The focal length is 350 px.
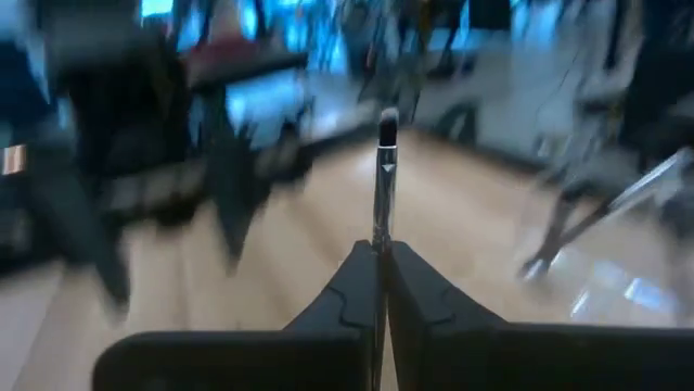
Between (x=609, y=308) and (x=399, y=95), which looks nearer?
(x=609, y=308)

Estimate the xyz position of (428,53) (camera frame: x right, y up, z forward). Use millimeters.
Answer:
(1045, 1760, 4299)

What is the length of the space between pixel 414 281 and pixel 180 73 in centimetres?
17.9

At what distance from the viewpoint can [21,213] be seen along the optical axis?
0.507ft

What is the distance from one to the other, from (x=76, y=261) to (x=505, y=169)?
16.70 inches

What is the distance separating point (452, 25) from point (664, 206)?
4.688 metres

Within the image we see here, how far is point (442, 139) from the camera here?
0.524 m

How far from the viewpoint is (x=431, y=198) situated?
405 mm

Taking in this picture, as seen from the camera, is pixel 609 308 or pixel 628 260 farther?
pixel 628 260

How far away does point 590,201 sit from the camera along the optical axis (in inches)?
13.48

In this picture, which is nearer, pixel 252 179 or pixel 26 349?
pixel 252 179

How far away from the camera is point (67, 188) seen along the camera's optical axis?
0.165 meters

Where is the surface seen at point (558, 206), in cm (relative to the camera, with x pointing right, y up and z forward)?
(21.4, -0.9, 34.7)

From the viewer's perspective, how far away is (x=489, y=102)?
3.050 m

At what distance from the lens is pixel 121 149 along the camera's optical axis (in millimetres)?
189

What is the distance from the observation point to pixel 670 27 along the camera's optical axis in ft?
7.155

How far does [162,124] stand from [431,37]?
4718 millimetres
